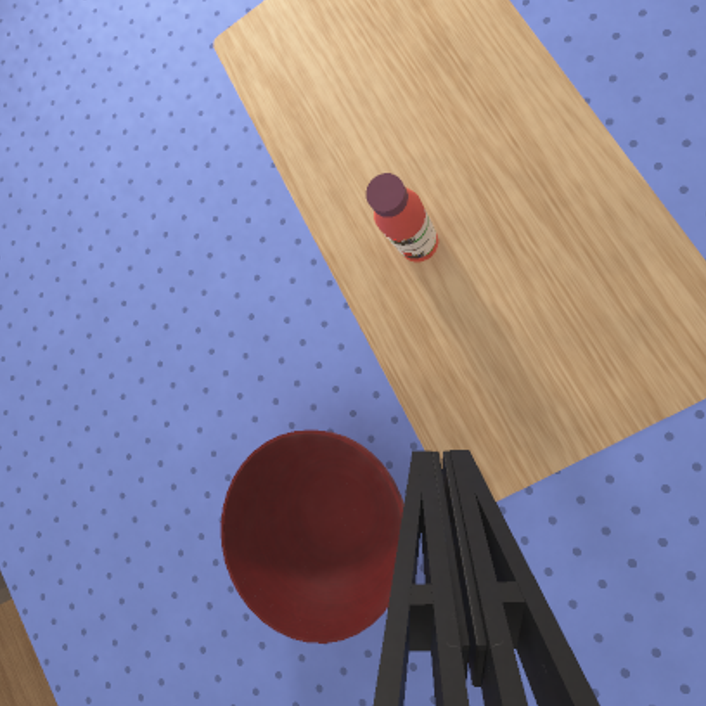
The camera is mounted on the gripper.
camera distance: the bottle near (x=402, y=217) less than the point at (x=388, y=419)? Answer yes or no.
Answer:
Yes
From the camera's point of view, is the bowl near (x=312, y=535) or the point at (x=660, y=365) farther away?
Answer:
bowl near (x=312, y=535)
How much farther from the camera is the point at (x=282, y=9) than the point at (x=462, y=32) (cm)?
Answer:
7
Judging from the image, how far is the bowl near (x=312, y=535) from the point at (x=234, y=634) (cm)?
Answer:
14
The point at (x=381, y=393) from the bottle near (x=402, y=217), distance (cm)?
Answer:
19
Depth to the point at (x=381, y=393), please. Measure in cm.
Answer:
45
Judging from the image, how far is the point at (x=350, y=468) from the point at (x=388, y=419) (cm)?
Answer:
6
